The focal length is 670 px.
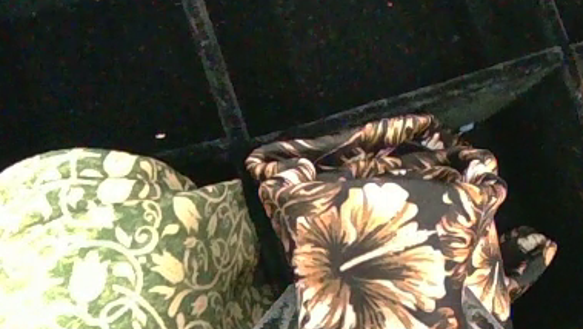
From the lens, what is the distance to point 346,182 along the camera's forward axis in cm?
12.1

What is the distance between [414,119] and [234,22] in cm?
8.9

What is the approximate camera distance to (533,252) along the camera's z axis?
0.448 feet

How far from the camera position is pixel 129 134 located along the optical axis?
20.7 cm

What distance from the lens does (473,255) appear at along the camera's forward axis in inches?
4.46

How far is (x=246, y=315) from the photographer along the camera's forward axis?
0.14 metres

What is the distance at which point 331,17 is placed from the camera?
0.21 m

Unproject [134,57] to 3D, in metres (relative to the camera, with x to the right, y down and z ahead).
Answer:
(-0.046, -0.031, 0.211)

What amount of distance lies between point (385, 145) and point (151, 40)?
0.10 m

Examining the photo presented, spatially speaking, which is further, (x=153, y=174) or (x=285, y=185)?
(x=153, y=174)

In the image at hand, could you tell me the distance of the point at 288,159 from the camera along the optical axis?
5.30 inches

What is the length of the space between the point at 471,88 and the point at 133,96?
0.339 feet

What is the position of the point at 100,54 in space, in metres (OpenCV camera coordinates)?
(-0.056, -0.032, 0.211)

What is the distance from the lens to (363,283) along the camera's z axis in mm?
110

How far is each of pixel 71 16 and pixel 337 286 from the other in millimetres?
140
